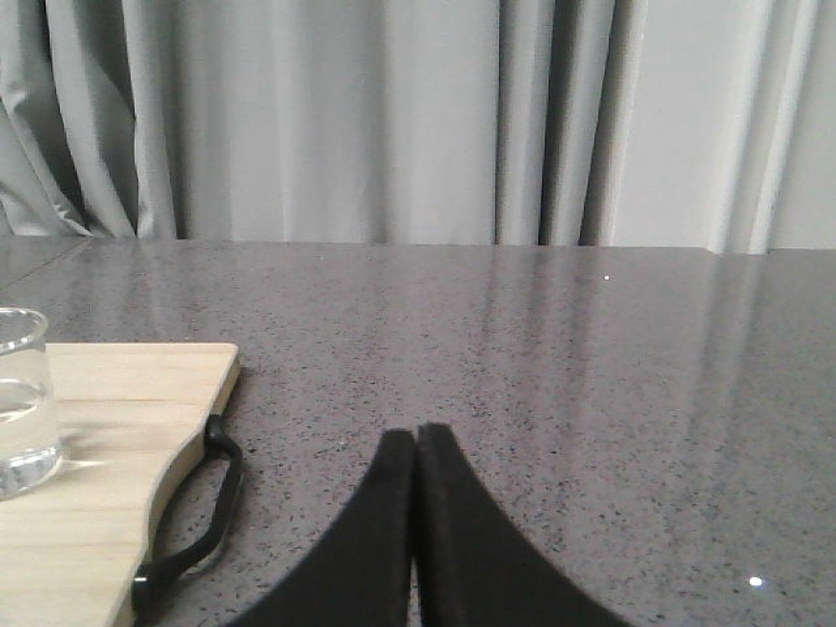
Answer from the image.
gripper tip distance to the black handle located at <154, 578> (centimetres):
14.0
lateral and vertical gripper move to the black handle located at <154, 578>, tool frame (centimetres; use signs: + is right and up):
(-8.7, -8.7)
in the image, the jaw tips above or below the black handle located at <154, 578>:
above
